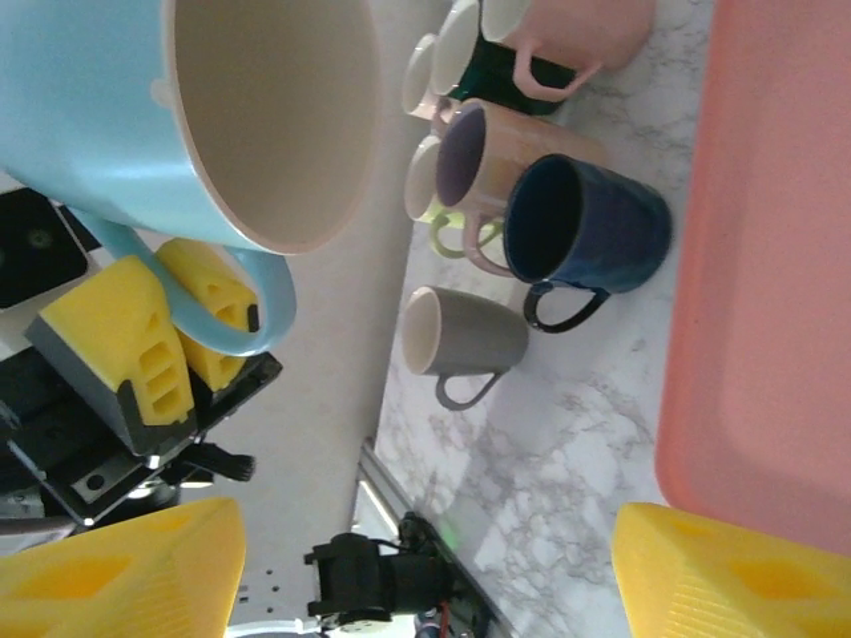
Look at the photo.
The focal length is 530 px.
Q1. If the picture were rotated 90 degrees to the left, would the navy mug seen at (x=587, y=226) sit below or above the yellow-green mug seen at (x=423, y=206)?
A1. Above

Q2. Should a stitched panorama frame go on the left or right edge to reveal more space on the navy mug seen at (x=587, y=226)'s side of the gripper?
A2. Right

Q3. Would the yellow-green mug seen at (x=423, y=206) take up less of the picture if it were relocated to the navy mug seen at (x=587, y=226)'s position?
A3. No

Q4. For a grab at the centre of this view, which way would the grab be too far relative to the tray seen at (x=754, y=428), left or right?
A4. Left

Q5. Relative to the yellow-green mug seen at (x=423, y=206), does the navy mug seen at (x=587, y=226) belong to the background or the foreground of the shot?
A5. The foreground

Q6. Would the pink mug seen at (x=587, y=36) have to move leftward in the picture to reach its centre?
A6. Yes

